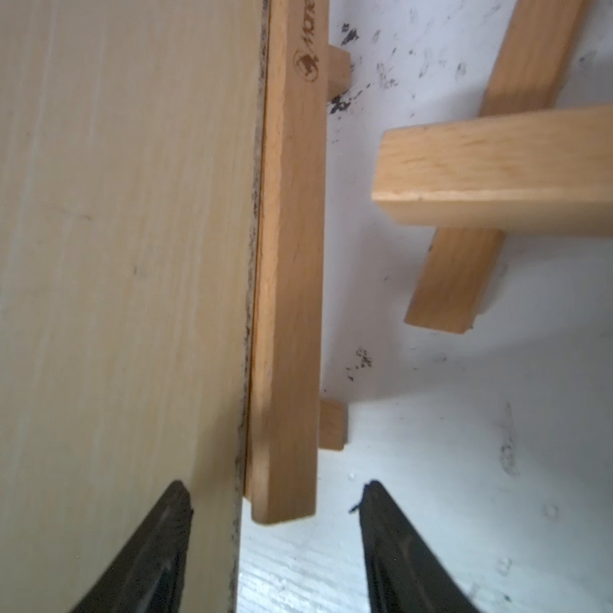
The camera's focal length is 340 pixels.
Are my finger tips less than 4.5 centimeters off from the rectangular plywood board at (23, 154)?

No.

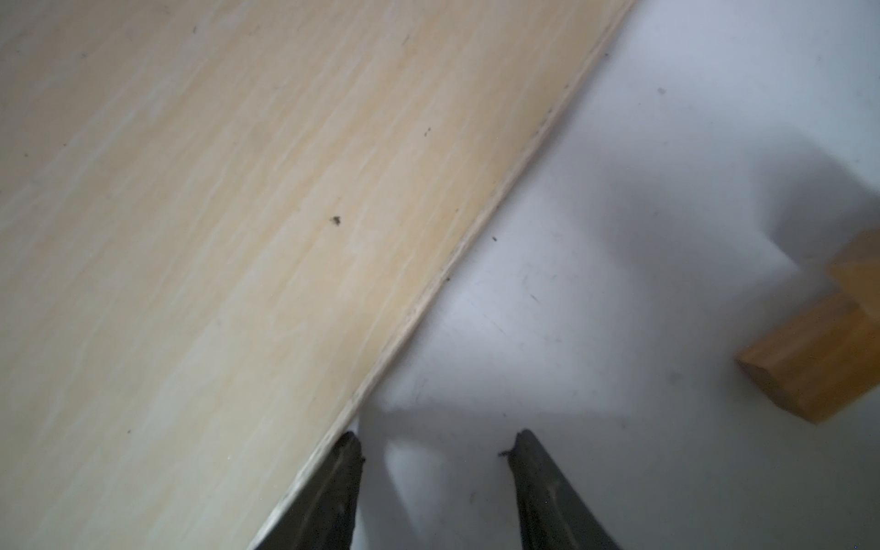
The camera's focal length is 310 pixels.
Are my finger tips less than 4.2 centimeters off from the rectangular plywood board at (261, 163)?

No.

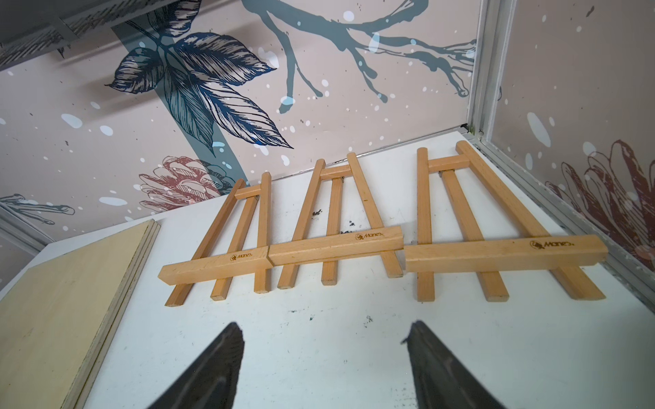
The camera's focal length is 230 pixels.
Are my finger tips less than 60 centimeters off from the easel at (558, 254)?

Yes.

